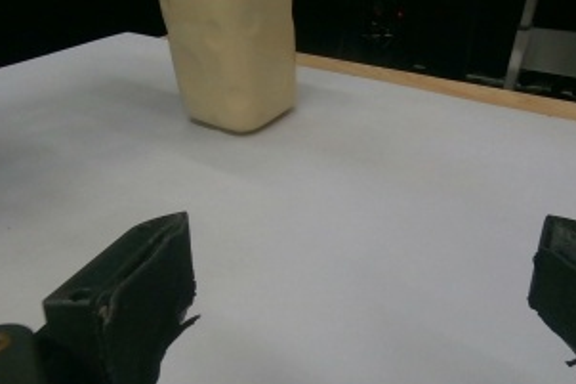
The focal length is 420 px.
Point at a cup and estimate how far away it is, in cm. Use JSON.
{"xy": [231, 50], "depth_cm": 30.1}
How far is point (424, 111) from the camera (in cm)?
37.9
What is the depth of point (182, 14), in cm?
30.3
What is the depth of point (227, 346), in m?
0.188
